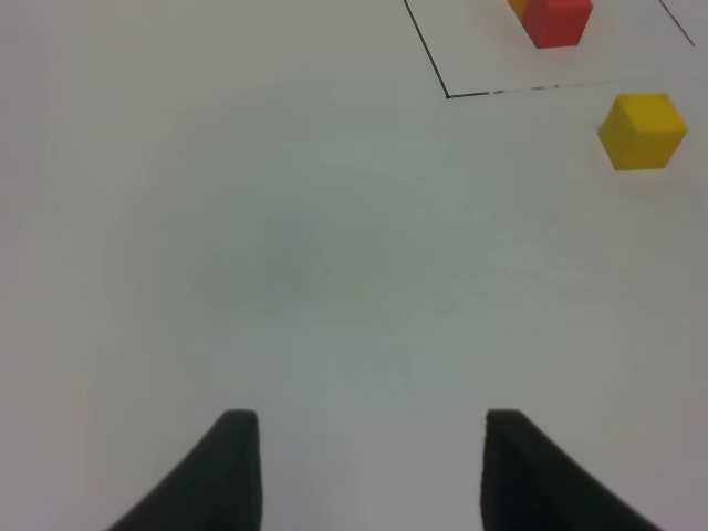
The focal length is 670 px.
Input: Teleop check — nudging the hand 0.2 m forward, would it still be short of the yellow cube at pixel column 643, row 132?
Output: Yep
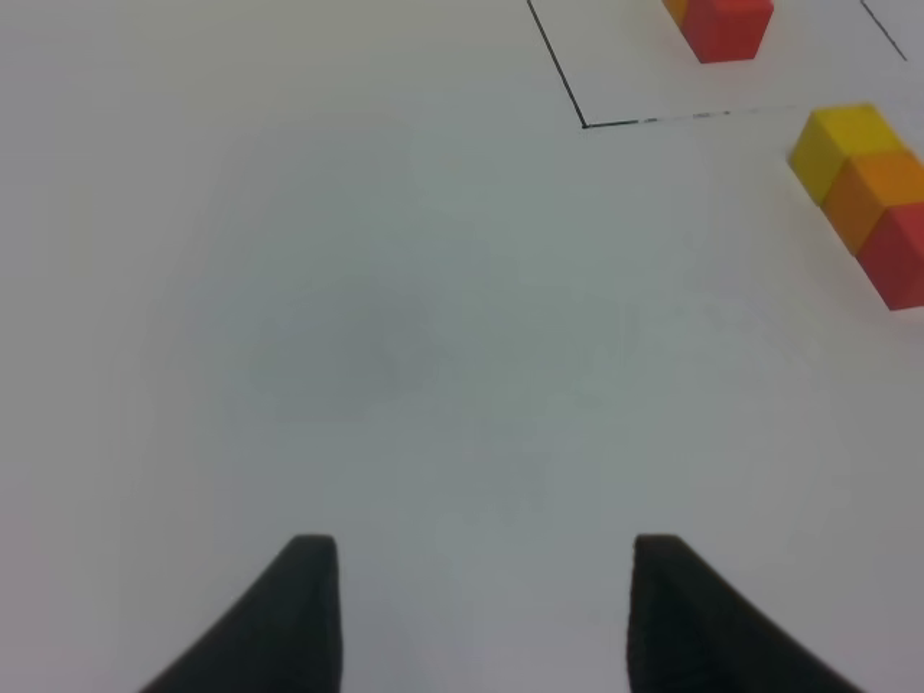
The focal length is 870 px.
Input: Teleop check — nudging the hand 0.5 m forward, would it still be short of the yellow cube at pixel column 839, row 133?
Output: Nope
